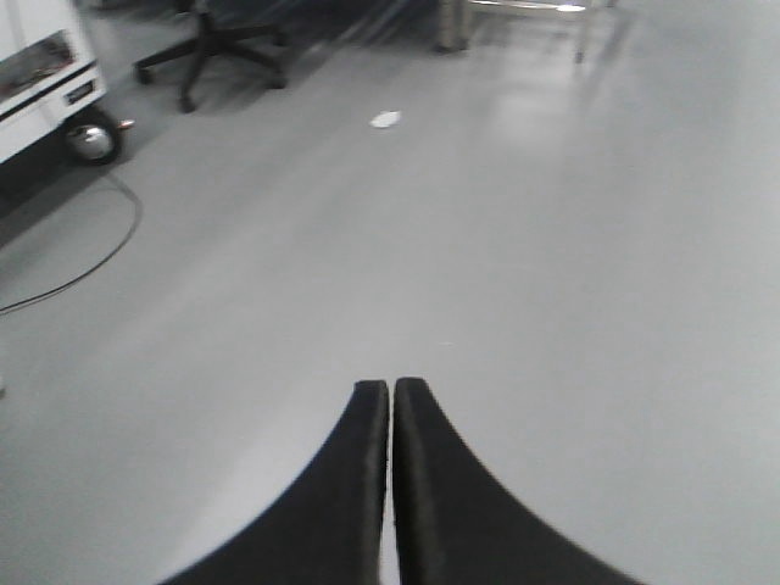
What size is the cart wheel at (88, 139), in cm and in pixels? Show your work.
Real span ≈ 16.6 cm
Edge pixels: (69, 149), (116, 126)
Apparent span = √((116 - 69)² + (149 - 126)²) = 52 px
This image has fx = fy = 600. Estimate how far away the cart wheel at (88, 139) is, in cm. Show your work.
Depth = focal length × real span / apparent span = 600 × 16.6 / 52 = 191.5 cm
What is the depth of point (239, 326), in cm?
148.9
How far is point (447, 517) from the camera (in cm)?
7.1
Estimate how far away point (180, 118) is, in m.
2.30
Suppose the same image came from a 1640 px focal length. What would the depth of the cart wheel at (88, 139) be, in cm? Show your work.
Depth = focal length × real span / apparent span = 1640 × 16.6 / 52 = 523.5 cm
